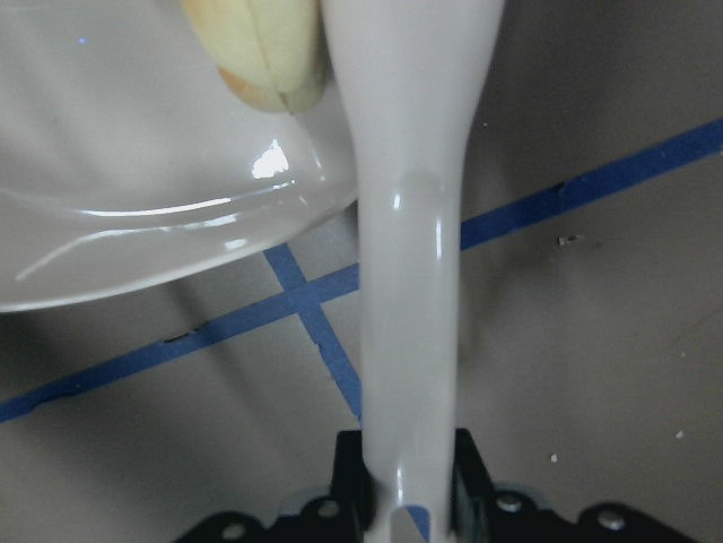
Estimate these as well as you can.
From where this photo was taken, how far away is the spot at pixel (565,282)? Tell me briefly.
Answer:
Its depth is about 18.1 cm.
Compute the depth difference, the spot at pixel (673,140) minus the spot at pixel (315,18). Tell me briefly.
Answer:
It's 3.7 cm farther away.
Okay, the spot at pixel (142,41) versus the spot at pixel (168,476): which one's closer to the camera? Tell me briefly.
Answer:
The spot at pixel (142,41) sits closer.
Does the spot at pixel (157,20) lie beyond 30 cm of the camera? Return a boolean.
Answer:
false
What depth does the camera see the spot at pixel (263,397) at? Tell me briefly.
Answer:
Its depth is about 21.8 cm.
